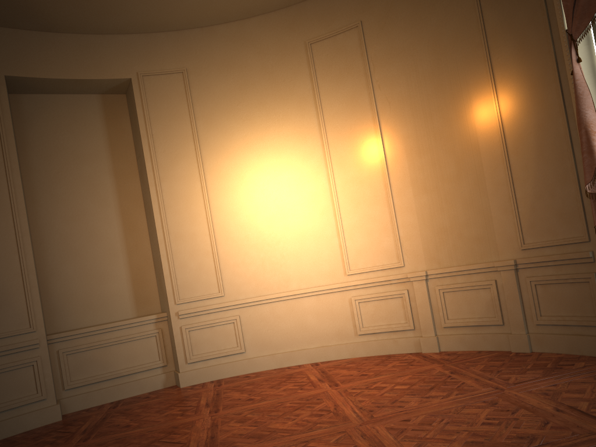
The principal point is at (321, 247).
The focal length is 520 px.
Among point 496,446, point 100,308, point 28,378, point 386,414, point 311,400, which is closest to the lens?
point 496,446

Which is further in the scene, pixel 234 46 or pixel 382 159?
pixel 234 46

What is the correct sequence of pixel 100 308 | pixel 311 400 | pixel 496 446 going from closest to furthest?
pixel 496 446 < pixel 311 400 < pixel 100 308

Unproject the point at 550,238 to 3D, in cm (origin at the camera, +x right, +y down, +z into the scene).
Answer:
(204, -7, 460)

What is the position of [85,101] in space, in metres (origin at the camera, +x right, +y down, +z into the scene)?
(-2.93, -1.81, 6.40)

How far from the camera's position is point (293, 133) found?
622 centimetres

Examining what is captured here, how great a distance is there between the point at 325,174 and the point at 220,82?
5.67 ft

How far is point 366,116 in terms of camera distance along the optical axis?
232 inches

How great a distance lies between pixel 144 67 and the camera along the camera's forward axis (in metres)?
6.22

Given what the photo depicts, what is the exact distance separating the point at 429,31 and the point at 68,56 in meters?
4.06

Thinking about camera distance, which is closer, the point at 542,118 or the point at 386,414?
the point at 386,414

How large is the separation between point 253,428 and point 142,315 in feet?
10.0

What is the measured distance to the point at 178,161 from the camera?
6.24 m

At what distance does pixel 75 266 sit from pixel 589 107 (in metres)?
5.62

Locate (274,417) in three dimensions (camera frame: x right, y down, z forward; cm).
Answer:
(-39, 138, 420)

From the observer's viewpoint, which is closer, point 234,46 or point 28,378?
point 28,378

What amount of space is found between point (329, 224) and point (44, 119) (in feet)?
11.9

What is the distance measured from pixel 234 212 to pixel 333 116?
1.65 metres

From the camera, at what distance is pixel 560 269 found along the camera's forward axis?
15.0 feet

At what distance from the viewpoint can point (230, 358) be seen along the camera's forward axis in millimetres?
6213

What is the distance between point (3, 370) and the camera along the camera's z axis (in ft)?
16.9

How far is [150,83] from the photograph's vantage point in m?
6.22

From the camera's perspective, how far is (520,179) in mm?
4779
